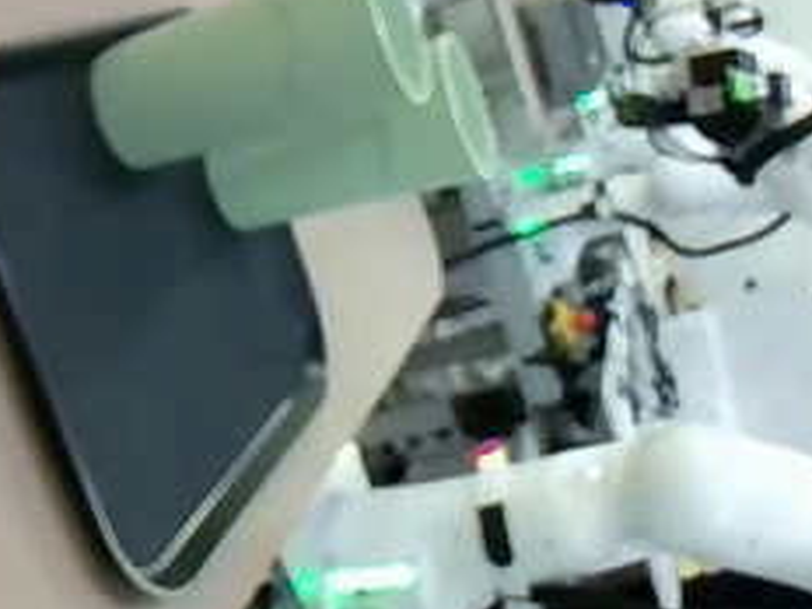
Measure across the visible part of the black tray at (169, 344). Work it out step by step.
True span ~ 26.1 cm
Edges: (54, 40), (237, 517)
Span in the image = sqrt((237 - 54)**2 + (517 - 40)**2) = 511 px
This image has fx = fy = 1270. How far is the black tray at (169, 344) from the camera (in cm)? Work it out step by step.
Depth = focal length * true span / span in the image = 1270 * 26.1 / 511 = 64.9 cm
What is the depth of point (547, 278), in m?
2.496
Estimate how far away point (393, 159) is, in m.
0.708
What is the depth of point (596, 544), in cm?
104.8
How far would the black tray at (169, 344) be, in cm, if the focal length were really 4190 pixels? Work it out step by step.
Depth = focal length * true span / span in the image = 4190 * 26.1 / 511 = 214.0 cm
